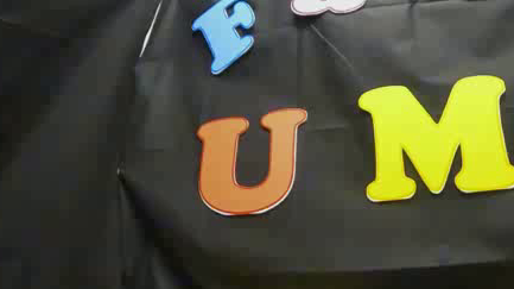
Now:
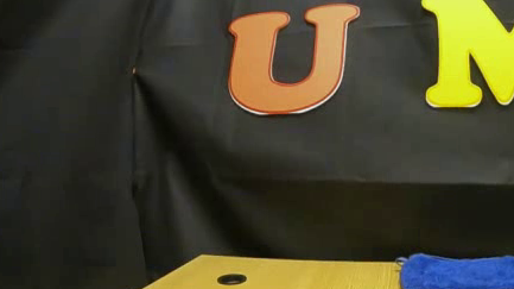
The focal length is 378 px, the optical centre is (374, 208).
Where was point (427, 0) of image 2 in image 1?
[363, 100]
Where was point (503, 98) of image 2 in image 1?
[435, 187]
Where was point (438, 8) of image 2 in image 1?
[373, 107]
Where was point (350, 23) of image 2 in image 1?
[299, 126]
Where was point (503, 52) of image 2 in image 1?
[432, 144]
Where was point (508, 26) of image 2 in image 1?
[436, 117]
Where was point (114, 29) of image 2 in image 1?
[99, 130]
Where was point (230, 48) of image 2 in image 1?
[199, 152]
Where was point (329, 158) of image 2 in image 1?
[286, 251]
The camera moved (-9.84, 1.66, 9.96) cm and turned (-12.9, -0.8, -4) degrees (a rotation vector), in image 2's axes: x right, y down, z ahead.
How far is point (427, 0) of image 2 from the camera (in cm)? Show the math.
Match in image 1: (363, 100)
Lens distortion: too large to triangulate
Depth ≈ 67.5 cm
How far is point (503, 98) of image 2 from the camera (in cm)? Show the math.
Match in image 1: (435, 187)
Lens distortion: too large to triangulate
Depth ≈ 67.3 cm
